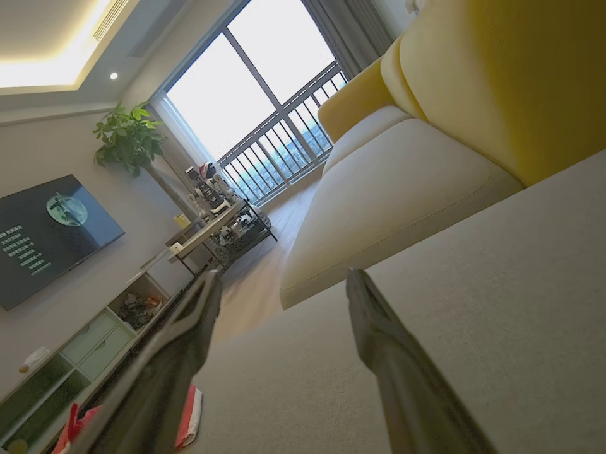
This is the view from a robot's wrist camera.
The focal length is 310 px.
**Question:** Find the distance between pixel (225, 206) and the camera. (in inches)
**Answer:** Somewhere near 110.2 in.

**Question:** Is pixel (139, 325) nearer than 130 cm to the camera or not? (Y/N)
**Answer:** N

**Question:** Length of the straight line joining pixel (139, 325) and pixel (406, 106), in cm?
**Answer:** approx 227.6 cm

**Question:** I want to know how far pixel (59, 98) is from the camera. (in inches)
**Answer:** I'd say 107.1 in.

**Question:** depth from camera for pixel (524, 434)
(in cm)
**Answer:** Roughly 19.7 cm from the viewpoint.

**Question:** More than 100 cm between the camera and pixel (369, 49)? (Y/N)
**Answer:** Y

